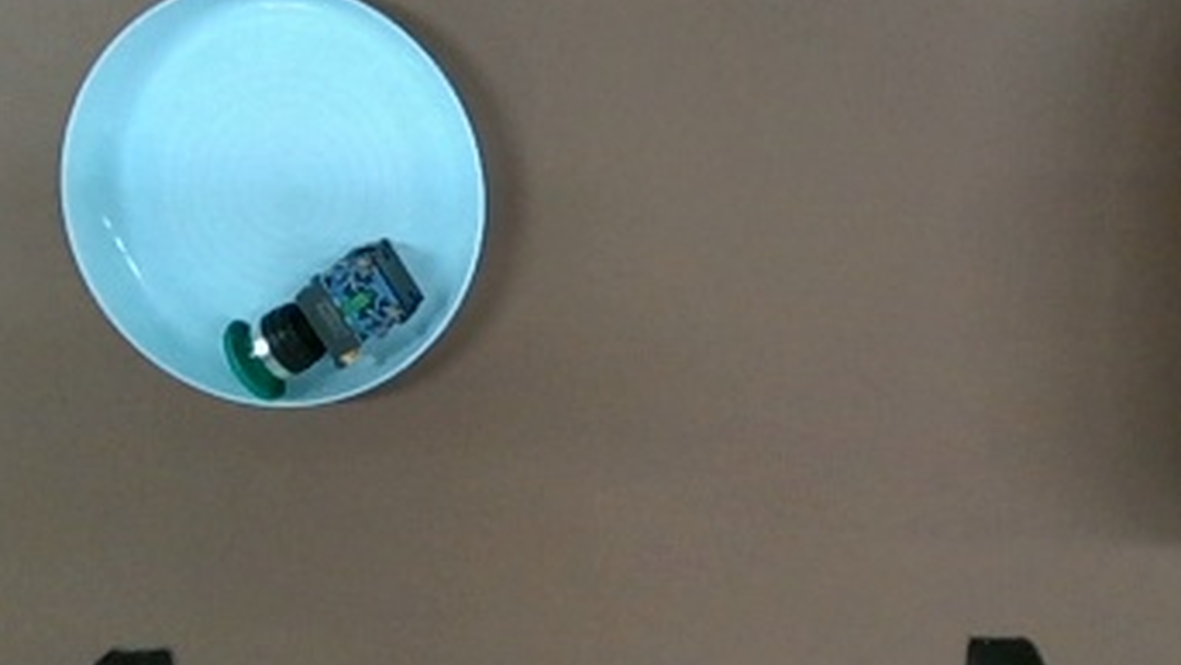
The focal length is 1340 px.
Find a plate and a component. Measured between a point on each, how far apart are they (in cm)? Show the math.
Plate: pixel (242, 153), depth ≈ 58.5 cm
Component: pixel (332, 311), depth ≈ 55.8 cm
Difference across the image ≈ 8.1 cm
Depth difference = 58.5 − 55.8 = 2.7 cm
Total distance = √(difference across the image² + depth difference²) = √(8.1² + 2.7²) = 8.5 cm
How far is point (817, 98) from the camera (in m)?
0.561
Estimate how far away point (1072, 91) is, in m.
0.551
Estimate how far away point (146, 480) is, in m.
0.614
